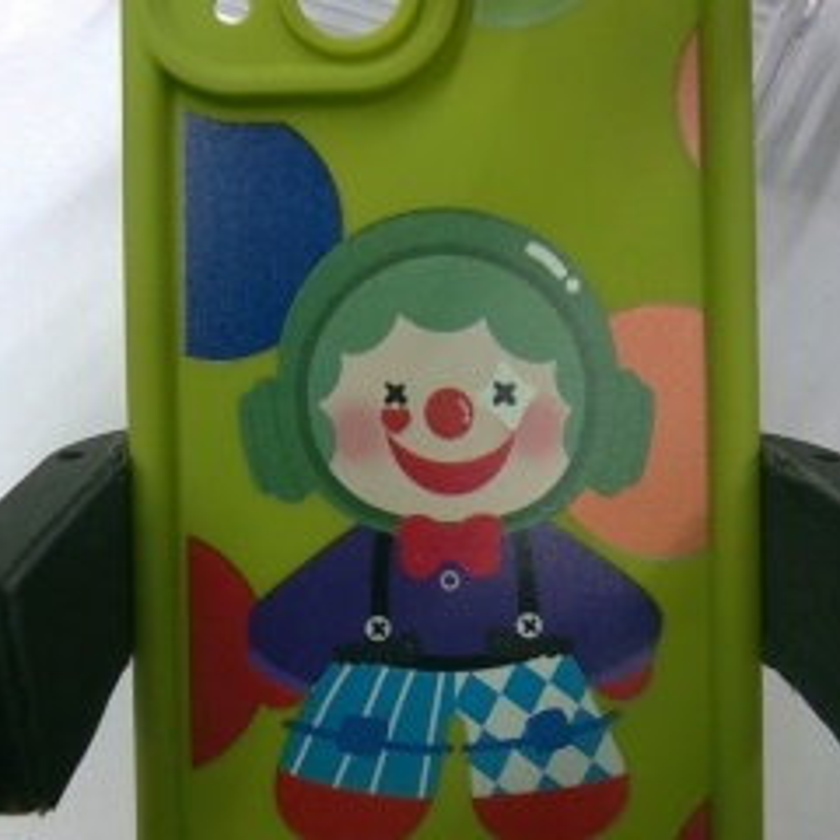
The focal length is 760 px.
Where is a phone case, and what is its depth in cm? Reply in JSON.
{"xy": [442, 428], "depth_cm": 8.3}
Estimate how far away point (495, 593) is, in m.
0.083
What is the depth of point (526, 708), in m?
0.082
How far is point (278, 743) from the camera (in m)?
0.083
